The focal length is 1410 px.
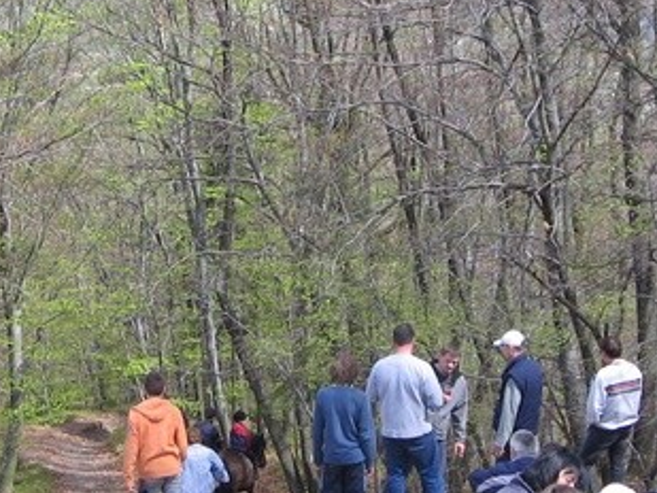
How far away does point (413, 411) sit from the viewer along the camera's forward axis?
12.6m

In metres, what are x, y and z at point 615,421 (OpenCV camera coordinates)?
(2.52, 1.54, 12.45)

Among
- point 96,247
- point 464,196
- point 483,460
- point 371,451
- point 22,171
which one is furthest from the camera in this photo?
point 96,247

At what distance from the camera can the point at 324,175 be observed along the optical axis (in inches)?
858

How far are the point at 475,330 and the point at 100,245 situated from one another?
45.8 feet

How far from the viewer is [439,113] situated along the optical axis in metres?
17.9

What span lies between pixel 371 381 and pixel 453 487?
9.46 meters

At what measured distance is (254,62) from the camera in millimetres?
23989

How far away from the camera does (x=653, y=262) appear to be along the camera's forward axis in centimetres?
1667

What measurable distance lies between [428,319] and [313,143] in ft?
13.9

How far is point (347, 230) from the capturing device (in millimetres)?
18191

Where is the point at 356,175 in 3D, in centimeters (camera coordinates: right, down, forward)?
(43, -112, 2216)

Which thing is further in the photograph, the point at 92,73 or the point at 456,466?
the point at 92,73

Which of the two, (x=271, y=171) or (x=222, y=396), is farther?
(x=222, y=396)

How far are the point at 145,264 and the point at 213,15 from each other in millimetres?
5447

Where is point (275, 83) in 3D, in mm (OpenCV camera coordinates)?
(-823, -2507, 21755)

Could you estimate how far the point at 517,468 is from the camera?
28.9 ft

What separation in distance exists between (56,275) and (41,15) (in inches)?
241

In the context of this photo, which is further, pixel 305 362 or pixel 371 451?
pixel 305 362

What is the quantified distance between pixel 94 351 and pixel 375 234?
608 inches

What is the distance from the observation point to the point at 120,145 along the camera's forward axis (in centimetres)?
2947

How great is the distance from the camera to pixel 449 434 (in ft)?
60.6

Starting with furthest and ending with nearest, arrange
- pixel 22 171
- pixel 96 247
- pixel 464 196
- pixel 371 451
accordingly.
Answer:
pixel 96 247, pixel 22 171, pixel 464 196, pixel 371 451
